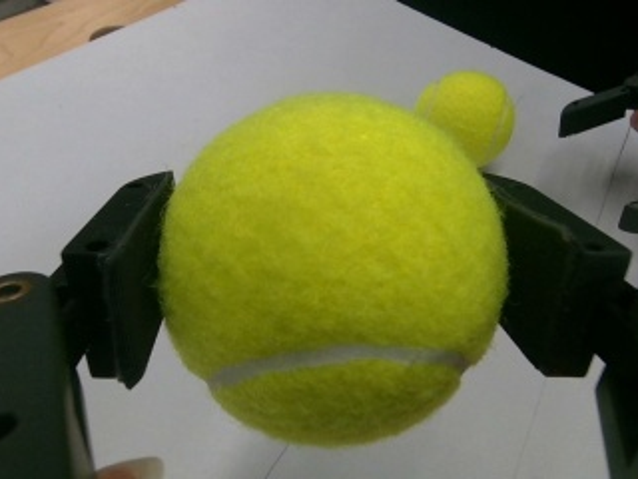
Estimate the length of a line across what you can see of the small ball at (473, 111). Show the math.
Actual size: about 5.9 cm
Edge pixels: (437, 80), (507, 140)
Size in the image = sqrt((507 - 437)^2 + (140 - 80)^2) = 92 px
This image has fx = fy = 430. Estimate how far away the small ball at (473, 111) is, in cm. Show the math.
Distance = focal length * actual size / size in the image = 430 * 5.9 / 92 = 27.6 cm
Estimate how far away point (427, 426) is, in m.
0.206
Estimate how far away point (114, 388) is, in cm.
19.3
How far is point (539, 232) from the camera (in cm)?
8.0
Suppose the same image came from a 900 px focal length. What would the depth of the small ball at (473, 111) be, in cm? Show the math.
Distance = focal length * actual size / size in the image = 900 * 5.9 / 92 = 57.7 cm
